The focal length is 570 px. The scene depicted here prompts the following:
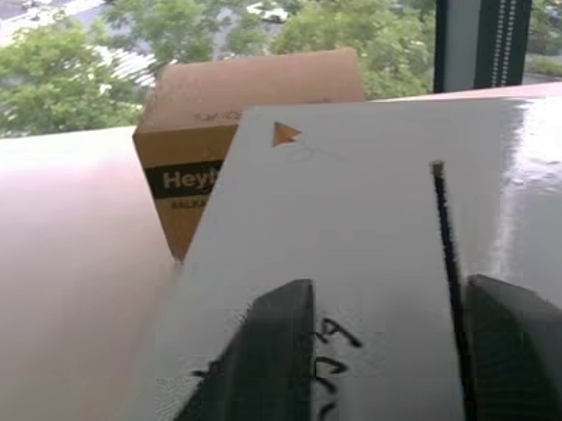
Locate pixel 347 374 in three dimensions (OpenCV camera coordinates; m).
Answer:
(0.012, 0.029, 0.099)

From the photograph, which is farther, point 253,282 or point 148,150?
point 148,150

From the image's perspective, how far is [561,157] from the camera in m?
0.14

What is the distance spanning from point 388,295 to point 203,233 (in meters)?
0.05

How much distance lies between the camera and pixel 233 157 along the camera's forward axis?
171 millimetres

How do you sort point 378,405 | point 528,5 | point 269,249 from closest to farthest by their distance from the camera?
point 378,405, point 269,249, point 528,5

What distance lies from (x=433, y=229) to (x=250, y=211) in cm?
4.6

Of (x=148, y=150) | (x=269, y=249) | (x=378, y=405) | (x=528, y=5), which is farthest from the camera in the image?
(x=528, y=5)

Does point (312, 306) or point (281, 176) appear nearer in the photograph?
point (312, 306)

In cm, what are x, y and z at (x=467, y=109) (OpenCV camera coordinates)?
(5.7, -3.0, 17.0)

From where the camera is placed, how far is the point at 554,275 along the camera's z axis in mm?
112

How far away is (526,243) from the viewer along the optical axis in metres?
0.12

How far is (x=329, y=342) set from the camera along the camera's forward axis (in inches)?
4.13

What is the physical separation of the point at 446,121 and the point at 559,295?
0.238 feet

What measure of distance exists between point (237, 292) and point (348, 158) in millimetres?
55

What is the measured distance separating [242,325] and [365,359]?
0.03 meters

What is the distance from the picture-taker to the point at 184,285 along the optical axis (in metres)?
0.13

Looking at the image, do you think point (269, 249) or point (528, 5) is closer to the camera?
point (269, 249)

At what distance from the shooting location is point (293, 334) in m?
0.08

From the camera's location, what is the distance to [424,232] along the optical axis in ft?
0.42

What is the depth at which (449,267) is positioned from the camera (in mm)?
117

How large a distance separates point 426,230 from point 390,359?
0.126 feet

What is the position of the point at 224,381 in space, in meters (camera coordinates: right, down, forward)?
(-0.007, 0.021, 0.071)
